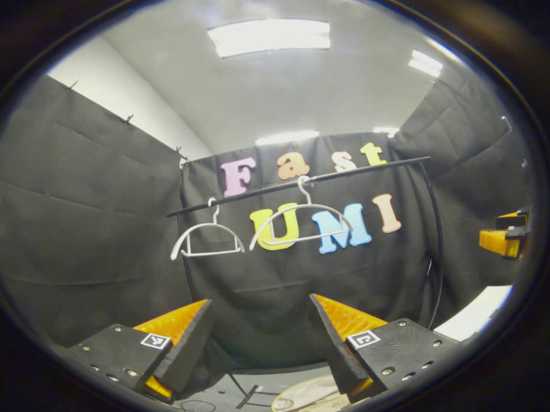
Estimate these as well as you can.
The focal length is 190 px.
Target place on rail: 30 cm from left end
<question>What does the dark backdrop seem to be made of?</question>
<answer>Black fabric</answer>
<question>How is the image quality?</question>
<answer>It is a slightly hazy fisheye view with dark edges and bright ceiling lights.</answer>
<question>Now find how far the surface at (217,115) is from the surface at (148,151). In centimeters, please. Roughly is fine.</question>
<answer>166</answer>
<question>Estimate the real-world distance between the black rail at (293,183) and the surface at (215,273). In centimeters, please. Roughly is fine.</question>
<answer>83</answer>
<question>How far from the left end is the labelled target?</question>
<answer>30 cm</answer>
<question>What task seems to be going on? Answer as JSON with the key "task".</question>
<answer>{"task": "handling clothes hangers on a rail"}</answer>
